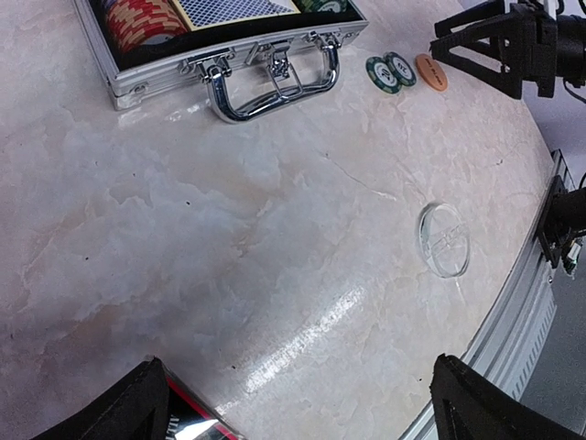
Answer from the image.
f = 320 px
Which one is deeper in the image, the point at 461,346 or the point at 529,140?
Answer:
The point at 529,140.
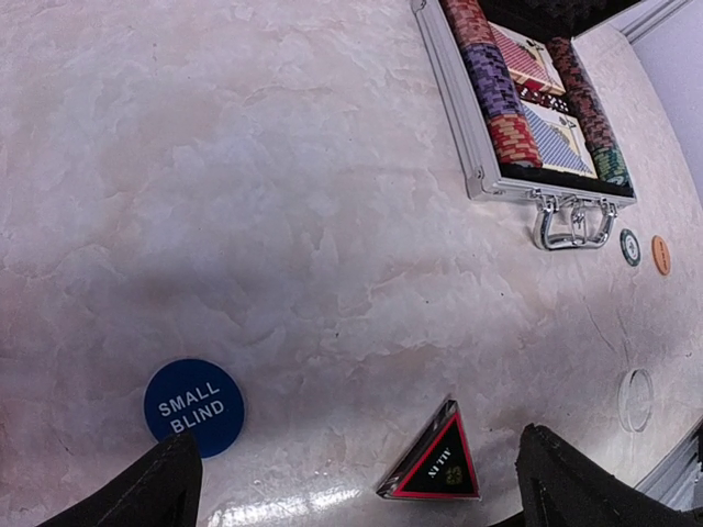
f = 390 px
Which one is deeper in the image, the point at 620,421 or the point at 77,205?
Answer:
The point at 620,421.
